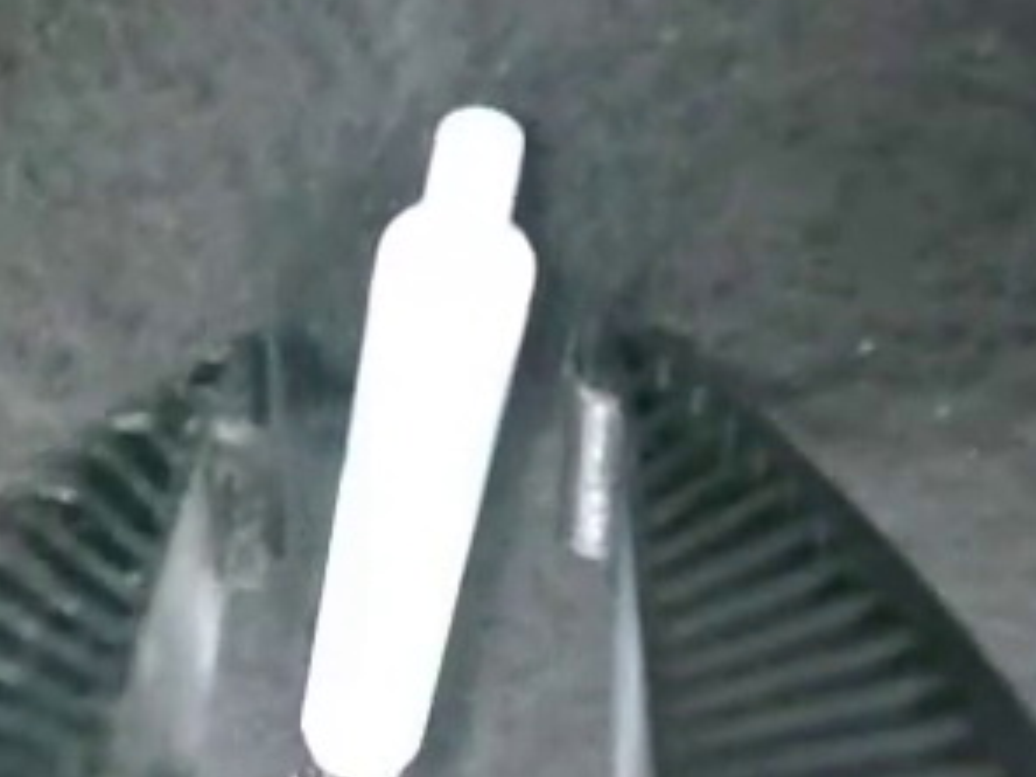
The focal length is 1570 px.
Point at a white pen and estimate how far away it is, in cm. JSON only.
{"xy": [456, 267], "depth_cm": 11.5}
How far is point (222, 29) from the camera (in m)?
0.107
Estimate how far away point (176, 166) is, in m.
0.114
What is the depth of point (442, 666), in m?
0.142
